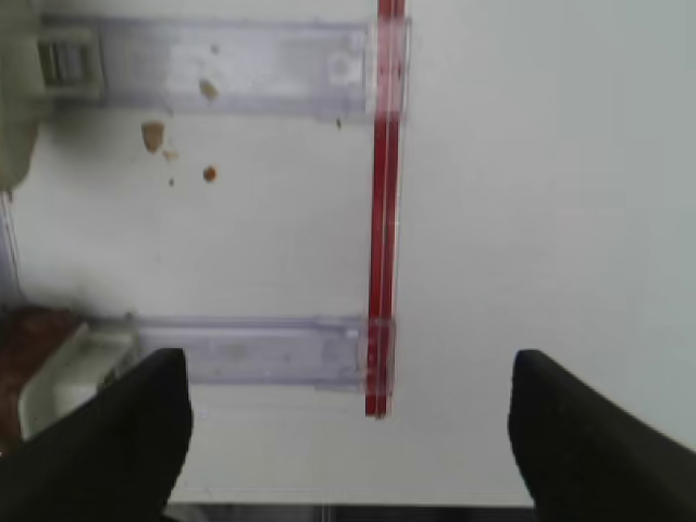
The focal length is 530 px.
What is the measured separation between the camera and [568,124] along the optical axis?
0.710 ft

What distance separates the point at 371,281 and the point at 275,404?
78mm

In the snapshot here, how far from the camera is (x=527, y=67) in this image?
21.0 cm

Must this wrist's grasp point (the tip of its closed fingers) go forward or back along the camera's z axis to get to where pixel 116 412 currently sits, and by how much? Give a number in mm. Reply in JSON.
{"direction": "back", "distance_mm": 31}

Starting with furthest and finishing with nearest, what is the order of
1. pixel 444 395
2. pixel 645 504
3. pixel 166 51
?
1. pixel 444 395
2. pixel 166 51
3. pixel 645 504

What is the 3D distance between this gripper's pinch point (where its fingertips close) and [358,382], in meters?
0.14

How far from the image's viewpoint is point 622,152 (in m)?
0.22

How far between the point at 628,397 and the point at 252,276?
0.618 ft

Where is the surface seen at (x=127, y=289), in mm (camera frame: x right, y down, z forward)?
(-99, 20, 236)

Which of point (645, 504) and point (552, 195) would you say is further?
point (552, 195)

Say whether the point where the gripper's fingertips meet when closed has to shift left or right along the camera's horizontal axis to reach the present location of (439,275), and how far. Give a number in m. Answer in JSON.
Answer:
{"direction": "right", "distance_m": 0.040}

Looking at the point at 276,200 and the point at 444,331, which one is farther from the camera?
the point at 444,331

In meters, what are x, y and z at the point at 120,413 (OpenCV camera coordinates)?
(-0.038, 0.028, 0.088)

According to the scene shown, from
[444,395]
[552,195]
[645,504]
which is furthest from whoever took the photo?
[444,395]

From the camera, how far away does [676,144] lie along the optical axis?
0.721ft

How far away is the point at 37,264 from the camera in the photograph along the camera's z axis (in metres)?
0.23

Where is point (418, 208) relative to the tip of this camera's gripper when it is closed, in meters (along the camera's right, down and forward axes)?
(0.029, -0.049, 0.107)

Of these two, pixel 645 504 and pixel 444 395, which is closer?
pixel 645 504

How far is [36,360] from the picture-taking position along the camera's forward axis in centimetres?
19.0

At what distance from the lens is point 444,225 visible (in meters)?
0.23

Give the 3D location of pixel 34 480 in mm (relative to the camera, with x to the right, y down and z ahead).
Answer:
(-41, 31, 69)

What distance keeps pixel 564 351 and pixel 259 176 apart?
0.16m

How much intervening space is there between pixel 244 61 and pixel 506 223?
0.13m

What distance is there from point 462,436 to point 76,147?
21.9cm

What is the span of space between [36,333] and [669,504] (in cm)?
20.1

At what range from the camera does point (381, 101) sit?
0.696ft

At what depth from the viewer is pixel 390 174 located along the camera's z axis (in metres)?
0.22
